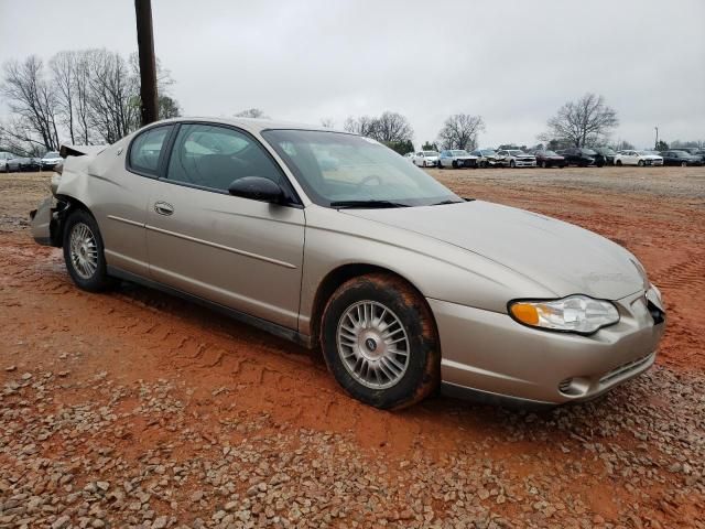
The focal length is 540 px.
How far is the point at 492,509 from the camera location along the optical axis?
2.28m

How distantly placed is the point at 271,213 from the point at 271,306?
57 centimetres

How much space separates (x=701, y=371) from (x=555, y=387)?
1904 mm

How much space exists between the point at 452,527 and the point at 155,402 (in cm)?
170

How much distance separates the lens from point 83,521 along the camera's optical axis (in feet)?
6.85

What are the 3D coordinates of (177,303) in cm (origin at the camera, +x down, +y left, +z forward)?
(33, 149, 462)

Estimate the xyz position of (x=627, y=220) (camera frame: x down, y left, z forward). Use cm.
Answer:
(-82, -517, 1020)

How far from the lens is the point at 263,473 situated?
7.97ft

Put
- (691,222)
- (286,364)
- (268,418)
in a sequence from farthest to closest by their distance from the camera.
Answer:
(691,222) → (286,364) → (268,418)

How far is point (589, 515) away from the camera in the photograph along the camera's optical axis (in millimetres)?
2275

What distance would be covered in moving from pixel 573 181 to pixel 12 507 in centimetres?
2184

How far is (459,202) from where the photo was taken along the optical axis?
3.83 m

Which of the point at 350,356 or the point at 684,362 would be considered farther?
the point at 684,362

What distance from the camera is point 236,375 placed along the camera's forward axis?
10.9 feet

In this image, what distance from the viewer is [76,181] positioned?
185 inches

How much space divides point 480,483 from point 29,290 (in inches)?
164

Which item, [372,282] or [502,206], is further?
[502,206]

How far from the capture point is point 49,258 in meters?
6.00

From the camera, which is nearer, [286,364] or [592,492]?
[592,492]

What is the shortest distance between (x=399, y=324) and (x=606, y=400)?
143 cm

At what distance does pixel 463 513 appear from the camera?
2.25 metres

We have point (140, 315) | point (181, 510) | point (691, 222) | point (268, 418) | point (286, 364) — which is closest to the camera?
point (181, 510)

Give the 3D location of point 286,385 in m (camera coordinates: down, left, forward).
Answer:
(0.72, 0.39, 3.23)
